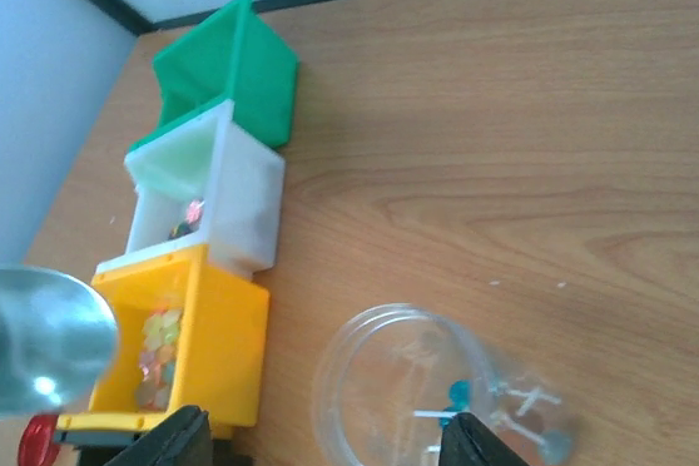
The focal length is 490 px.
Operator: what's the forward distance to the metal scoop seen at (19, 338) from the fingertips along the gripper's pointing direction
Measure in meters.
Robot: 0.084m
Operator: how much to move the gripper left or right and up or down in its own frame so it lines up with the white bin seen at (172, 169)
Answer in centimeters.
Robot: left: 15.0cm / down: 4.7cm
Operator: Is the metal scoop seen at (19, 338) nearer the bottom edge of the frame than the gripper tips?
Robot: no
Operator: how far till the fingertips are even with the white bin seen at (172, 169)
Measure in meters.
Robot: 0.375m
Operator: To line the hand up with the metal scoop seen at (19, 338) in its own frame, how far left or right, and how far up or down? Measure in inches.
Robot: left: 4.8in / down: 1.4in
